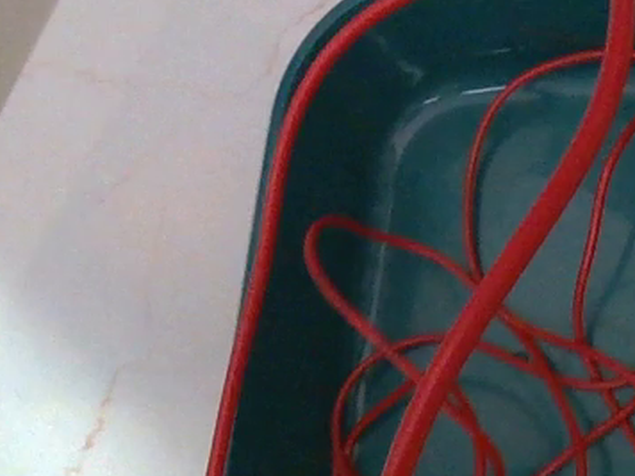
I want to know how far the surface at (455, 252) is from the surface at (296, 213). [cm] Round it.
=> 6 cm or so.
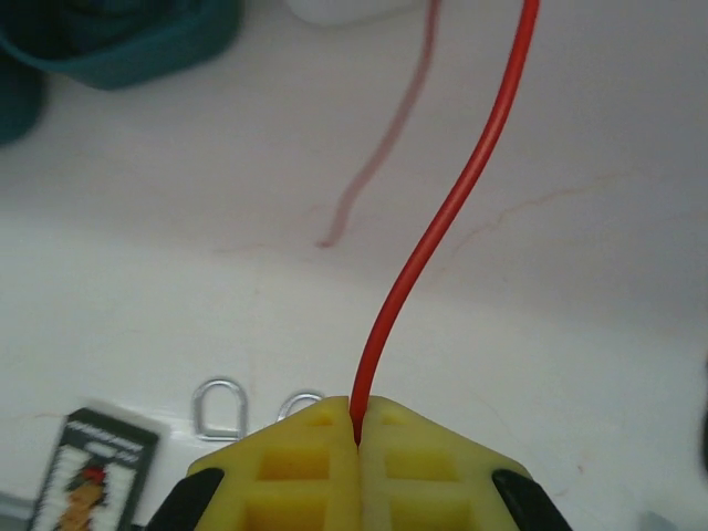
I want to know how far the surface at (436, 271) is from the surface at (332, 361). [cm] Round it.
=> 10 cm or so.
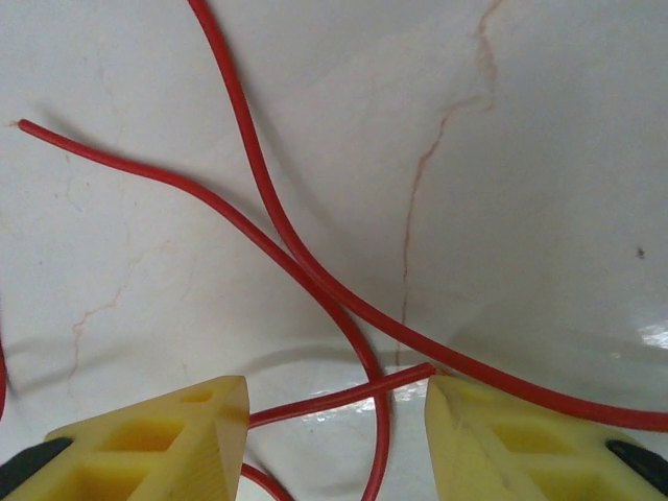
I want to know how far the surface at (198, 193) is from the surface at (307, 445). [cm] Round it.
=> 7 cm or so.
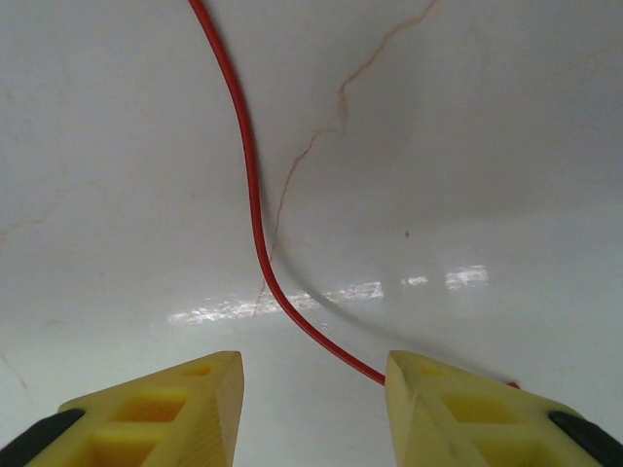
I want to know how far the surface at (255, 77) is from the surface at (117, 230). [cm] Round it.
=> 7 cm or so.
